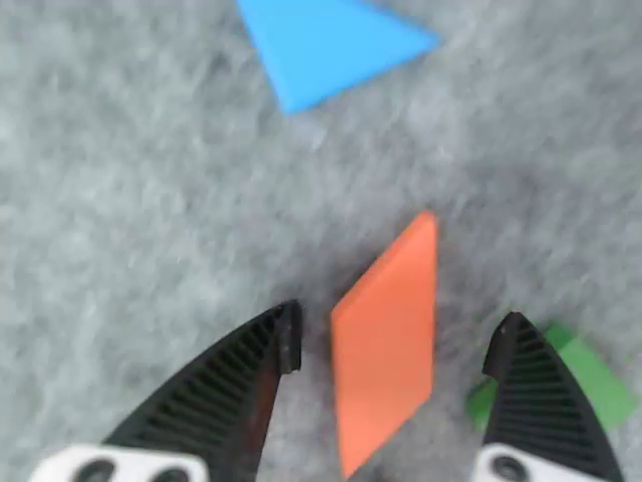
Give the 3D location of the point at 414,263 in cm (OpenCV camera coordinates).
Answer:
(2.0, 0.5, 11.1)

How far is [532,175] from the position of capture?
0.383 feet

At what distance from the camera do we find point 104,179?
0.338ft

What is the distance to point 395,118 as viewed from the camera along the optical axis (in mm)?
108

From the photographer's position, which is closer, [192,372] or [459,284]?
[192,372]

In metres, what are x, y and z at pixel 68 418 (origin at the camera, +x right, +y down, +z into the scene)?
(-0.070, 0.047, 0.121)

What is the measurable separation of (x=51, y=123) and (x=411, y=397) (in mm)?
110

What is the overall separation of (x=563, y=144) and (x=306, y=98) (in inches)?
2.67

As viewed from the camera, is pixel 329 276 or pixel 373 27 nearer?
pixel 373 27

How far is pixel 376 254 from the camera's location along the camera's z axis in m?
0.12

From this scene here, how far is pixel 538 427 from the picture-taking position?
0.274ft

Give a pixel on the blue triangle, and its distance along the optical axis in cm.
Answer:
[326,45], 9.2 cm

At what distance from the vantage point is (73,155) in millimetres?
101

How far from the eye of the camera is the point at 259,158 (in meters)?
0.11

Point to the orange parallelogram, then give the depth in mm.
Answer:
(386, 346), 118 mm

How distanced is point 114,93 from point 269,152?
0.115 ft

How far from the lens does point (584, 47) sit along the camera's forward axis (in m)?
0.11

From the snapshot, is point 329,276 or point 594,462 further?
point 329,276

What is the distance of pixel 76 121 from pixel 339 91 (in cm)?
5.7
